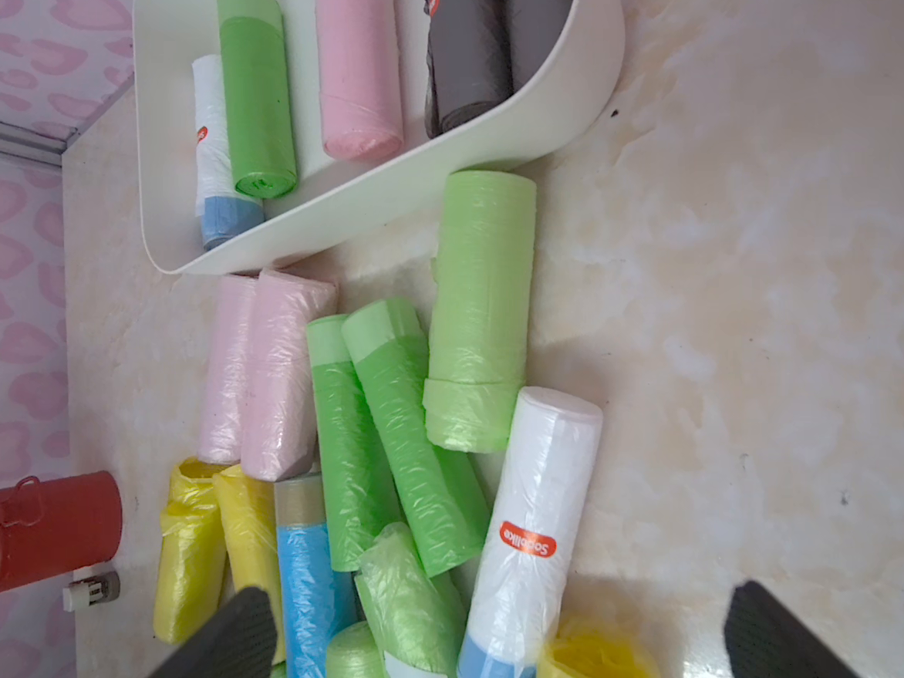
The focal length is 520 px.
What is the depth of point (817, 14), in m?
0.227
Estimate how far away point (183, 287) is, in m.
0.506
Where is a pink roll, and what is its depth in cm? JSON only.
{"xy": [360, 101], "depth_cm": 31.5}
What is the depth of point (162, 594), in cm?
41.6
